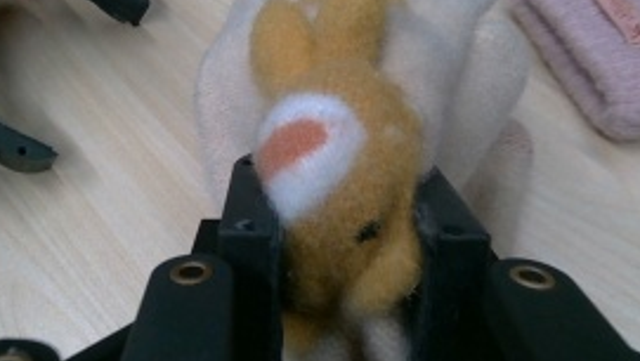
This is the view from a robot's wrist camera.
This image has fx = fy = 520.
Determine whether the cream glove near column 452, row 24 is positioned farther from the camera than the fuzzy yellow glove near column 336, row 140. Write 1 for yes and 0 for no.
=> 1
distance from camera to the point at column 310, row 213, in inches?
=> 3.1 in.
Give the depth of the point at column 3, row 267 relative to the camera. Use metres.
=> About 0.183 m.
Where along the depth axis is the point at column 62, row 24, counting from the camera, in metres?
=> Estimated at 0.238 m.
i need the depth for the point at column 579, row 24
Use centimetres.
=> Roughly 18.0 cm from the viewpoint.
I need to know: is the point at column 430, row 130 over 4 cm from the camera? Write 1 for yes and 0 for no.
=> 1
